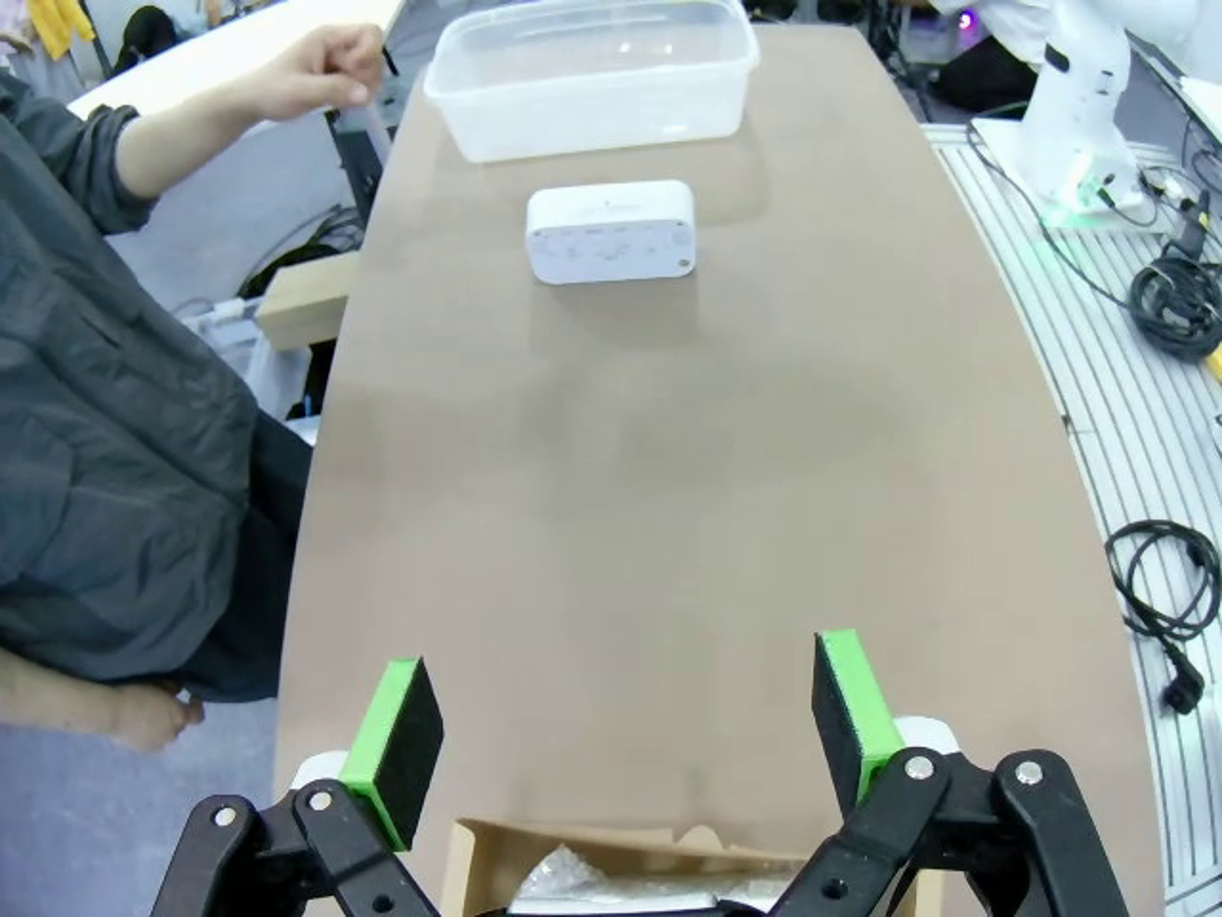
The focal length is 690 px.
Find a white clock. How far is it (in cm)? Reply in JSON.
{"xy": [611, 230], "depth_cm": 52.0}
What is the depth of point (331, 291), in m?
1.55
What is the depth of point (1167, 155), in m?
0.82
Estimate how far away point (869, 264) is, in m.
0.56
